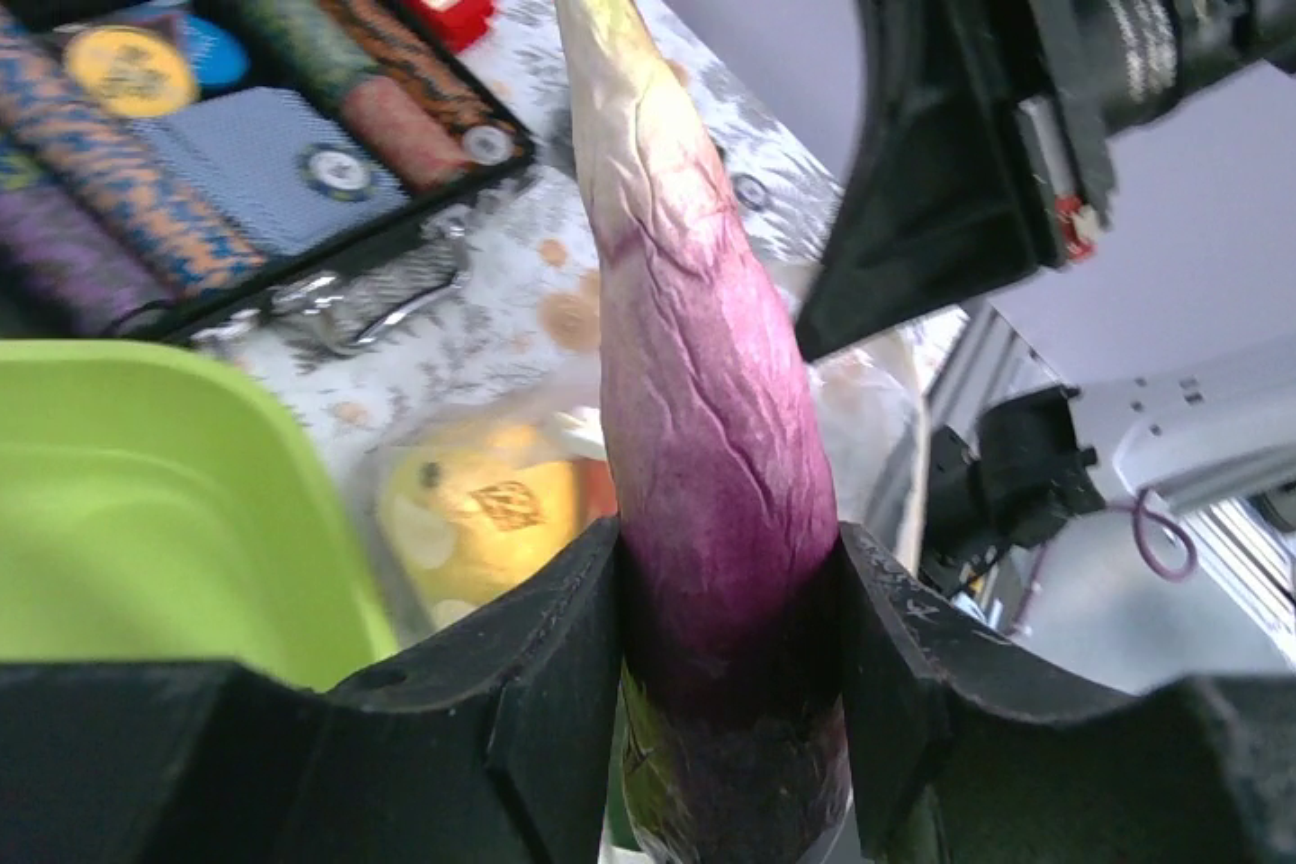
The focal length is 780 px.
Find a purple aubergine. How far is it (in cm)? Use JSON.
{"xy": [735, 760], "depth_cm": 12.4}
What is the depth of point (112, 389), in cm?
28.6
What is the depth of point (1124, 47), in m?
0.216
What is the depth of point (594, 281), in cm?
52.7
